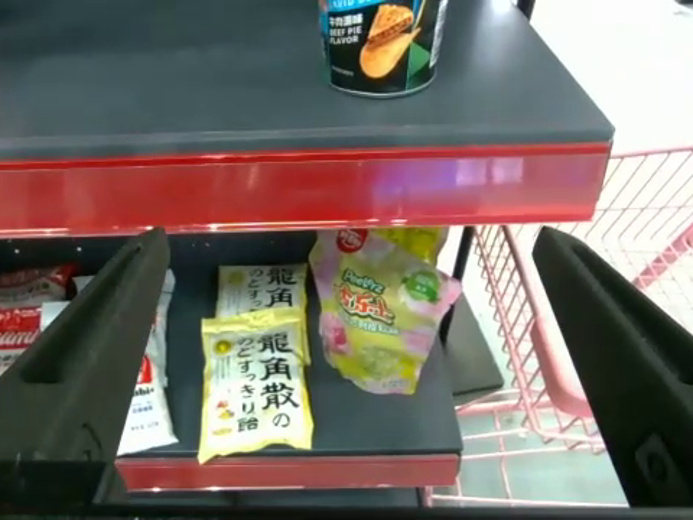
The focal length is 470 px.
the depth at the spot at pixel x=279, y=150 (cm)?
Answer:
22.7 cm
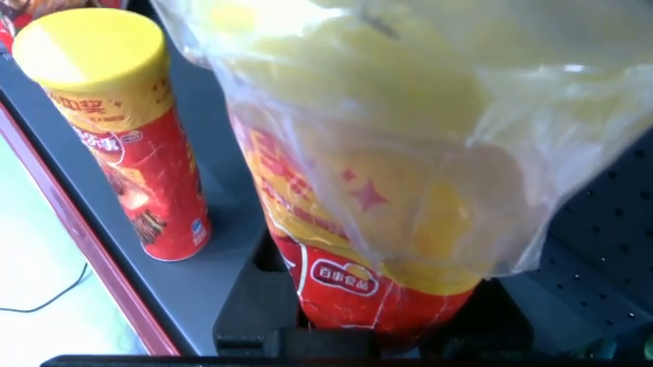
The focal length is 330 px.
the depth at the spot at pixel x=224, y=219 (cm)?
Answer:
36.9 cm
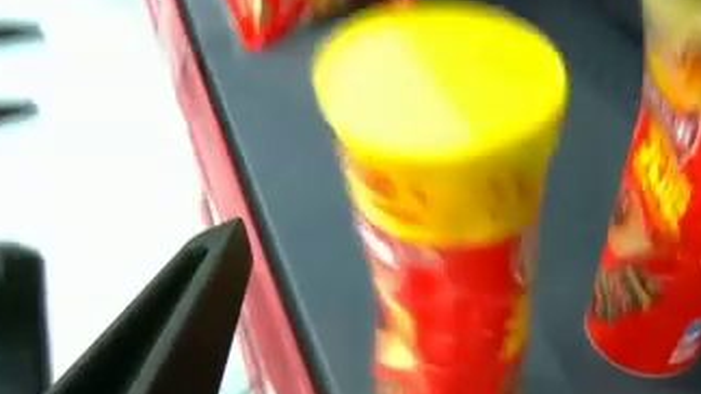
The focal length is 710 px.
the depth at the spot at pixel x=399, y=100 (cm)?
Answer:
21.2 cm
